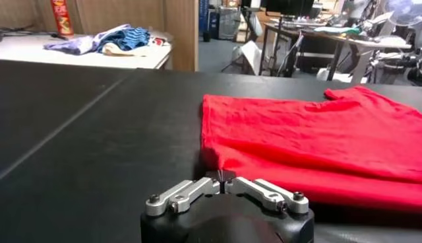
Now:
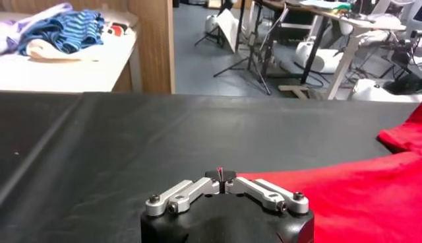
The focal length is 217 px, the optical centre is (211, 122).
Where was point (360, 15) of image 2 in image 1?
[368, 37]
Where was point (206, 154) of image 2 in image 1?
[208, 93]
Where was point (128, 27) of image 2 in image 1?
[166, 41]
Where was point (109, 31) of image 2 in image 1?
[153, 41]
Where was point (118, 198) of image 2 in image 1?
[156, 102]
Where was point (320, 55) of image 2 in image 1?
[338, 78]
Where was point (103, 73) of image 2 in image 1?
[148, 63]
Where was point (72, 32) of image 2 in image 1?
[130, 39]
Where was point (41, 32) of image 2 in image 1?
[112, 38]
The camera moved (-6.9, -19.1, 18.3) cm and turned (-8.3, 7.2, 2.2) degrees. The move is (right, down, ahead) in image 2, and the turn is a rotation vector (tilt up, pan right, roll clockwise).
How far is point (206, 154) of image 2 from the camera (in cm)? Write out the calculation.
Match in image 1: (208, 93)
Lens distortion: small
With the camera's turn undone = (208, 93) rotated by (8.3, -7.2, -2.2) degrees = (178, 60)
Shift in y = 60 − 154 = -94 px
Pixels from centre = 60 − 122 = -62 px
Depth = (focal length × move down − pixels from centre × move ahead) ÷ shift = (217 × (-19.1) − (-62) × 18.3) ÷ (-94) = (-4144.7 − (-1134.6)) ÷ (-94) = -3010.1 ÷ (-94) = 32.0 cm
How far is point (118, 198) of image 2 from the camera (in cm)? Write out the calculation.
Match in image 1: (156, 102)
Lens distortion: small
With the camera's turn undone = (156, 102) rotated by (8.3, -7.2, -2.2) degrees = (123, 71)
Shift in y = 71 − 198 = -127 px
Pixels from centre = 71 − 122 = -51 px
Depth = (focal length × move down − pixels from centre × move ahead) ÷ shift = (217 × (-19.1) − (-51) × 18.3) ÷ (-127) = (-4144.7 − (-933.3)) ÷ (-127) = -3211.4 ÷ (-127) = 25.3 cm
